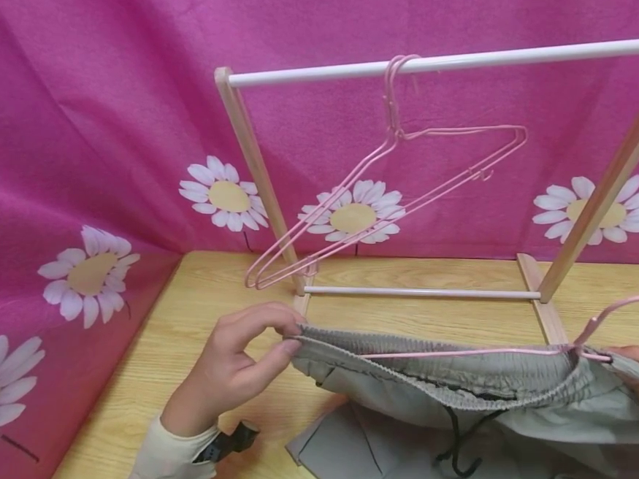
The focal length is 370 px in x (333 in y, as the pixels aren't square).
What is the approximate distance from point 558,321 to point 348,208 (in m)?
0.397

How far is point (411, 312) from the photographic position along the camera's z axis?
2.152ft

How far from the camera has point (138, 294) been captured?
2.142 ft

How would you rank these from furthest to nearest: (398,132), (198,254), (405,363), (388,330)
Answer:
(198,254) > (388,330) > (398,132) > (405,363)

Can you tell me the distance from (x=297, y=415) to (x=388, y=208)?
39.2 centimetres

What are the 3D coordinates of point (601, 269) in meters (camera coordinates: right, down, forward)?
(0.520, 0.061, 0.674)

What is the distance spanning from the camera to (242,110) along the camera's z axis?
1.356 ft

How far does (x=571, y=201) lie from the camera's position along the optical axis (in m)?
0.599

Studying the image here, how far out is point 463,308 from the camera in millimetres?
648

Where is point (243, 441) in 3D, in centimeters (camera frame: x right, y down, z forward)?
(-8.3, 24.6, 39.4)

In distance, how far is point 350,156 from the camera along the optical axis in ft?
1.774

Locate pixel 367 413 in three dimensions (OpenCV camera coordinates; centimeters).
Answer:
(6.8, 27.3, 51.3)

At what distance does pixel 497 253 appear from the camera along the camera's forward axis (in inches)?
28.06

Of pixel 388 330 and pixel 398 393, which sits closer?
pixel 398 393

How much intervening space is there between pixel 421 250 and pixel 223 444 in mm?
508

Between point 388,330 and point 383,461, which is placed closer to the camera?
point 383,461

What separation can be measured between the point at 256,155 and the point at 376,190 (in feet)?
0.731

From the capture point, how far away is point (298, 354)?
1.193 feet

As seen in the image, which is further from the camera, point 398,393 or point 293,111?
point 293,111

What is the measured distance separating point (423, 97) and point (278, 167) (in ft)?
0.734

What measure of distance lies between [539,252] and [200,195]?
0.650m

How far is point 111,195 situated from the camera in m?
0.551

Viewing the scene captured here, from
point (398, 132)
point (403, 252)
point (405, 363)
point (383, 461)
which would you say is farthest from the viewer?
point (403, 252)
